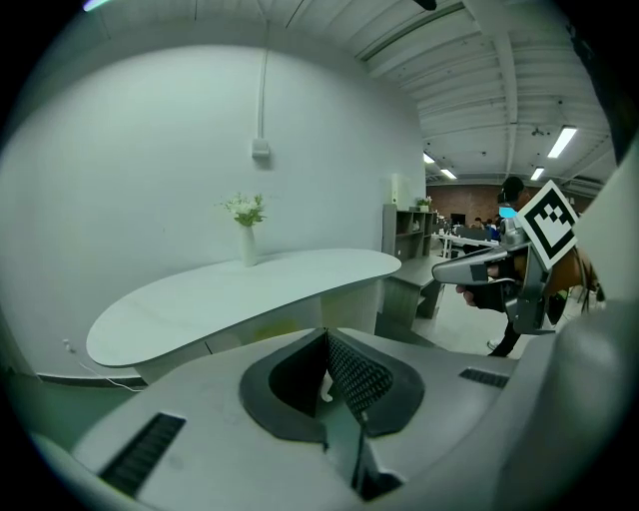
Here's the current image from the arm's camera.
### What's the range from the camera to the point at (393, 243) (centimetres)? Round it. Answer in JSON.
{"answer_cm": 117}

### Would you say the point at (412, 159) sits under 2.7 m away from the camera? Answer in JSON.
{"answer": true}

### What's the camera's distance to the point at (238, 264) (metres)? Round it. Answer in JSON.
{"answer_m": 0.64}

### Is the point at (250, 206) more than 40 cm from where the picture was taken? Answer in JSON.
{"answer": true}

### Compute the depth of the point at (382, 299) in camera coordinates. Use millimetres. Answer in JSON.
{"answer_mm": 1371}

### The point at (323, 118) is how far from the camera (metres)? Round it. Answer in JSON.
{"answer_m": 0.75}

